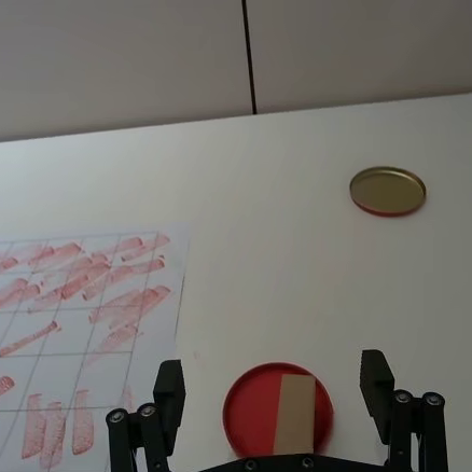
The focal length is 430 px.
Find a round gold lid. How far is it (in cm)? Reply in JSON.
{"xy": [385, 191], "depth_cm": 38.3}
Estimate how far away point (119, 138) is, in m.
0.470
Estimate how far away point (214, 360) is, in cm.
28.9
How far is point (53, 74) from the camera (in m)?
0.437
